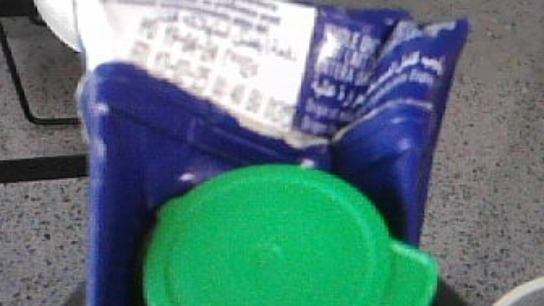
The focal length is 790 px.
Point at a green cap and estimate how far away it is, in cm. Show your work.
Position in the image: (280, 284)
Opposite edges: (144, 279), (436, 279)
Size in pixels = 436 - 144 = 292 px
True size ≈ 3.2 cm
Depth = focal length × true size / size in pixels = 790 × 3.2 / 292 = 8.7 cm
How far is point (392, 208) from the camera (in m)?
0.10
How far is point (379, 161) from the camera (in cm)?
9.6
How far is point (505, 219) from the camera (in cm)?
36.1
